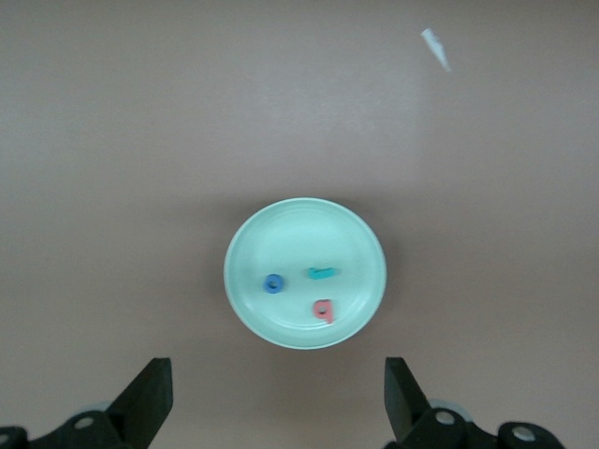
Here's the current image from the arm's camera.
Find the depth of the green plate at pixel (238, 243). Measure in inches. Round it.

That's 18 inches.

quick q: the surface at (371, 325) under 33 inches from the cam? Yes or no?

yes

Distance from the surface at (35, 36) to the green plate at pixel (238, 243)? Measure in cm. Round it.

~33 centimetres

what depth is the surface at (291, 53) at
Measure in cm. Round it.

Maybe 42 centimetres.

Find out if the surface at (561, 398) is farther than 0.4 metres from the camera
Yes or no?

yes

